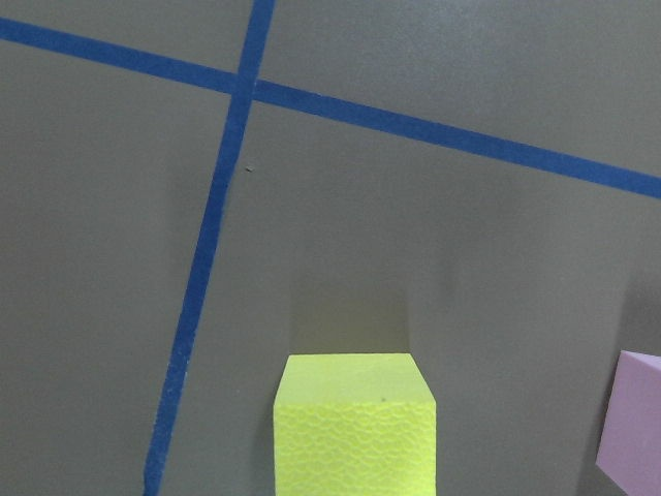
(1) Estimate depth: point column 344, row 455. No need to be exact. Tell me briefly.
Solution: That's 18 centimeters.
(2) For this image, is point column 6, row 446 less than 20 centimeters away from the camera? Write 1 for yes and 0 for no.
Solution: 0
(3) How far from the camera would you say point column 339, row 115 is? No need to be exact. Tell me briefly.
Solution: Around 23 centimeters.
